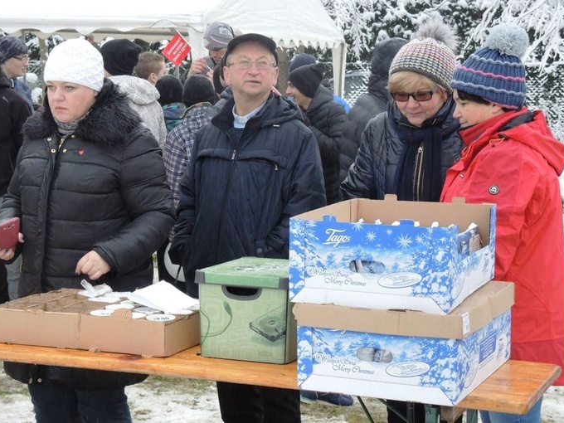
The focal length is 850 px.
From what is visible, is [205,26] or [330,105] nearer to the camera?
[330,105]

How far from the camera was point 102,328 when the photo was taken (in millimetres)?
2600

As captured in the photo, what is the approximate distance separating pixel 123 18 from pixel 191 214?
260 inches

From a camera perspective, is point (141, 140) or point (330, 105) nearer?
point (141, 140)

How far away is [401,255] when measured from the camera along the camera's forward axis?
211cm

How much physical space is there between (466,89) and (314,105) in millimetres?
3042

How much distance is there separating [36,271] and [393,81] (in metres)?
1.51

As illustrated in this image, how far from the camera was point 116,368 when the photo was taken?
2.51 meters

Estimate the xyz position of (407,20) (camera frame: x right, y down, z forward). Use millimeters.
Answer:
(2880, -4381, 19517)

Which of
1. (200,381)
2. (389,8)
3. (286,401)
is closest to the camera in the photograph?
(286,401)

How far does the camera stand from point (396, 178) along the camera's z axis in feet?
10.8

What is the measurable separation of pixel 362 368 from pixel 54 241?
145 cm

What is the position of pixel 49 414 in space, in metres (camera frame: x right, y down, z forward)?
(-0.86, 0.75, 3.17)

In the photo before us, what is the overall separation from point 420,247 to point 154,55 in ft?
18.1

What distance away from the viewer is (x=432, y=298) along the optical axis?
2106 millimetres

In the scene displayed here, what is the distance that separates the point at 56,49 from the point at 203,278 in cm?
123

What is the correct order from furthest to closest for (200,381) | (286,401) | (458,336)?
1. (200,381)
2. (286,401)
3. (458,336)

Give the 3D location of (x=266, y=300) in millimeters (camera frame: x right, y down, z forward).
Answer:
(-45, 259, 2473)

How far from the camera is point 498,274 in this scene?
2600 mm

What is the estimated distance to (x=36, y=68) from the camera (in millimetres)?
18620

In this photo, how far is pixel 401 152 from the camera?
3283 millimetres

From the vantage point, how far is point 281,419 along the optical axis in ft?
11.2

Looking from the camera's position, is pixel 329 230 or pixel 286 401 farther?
pixel 286 401
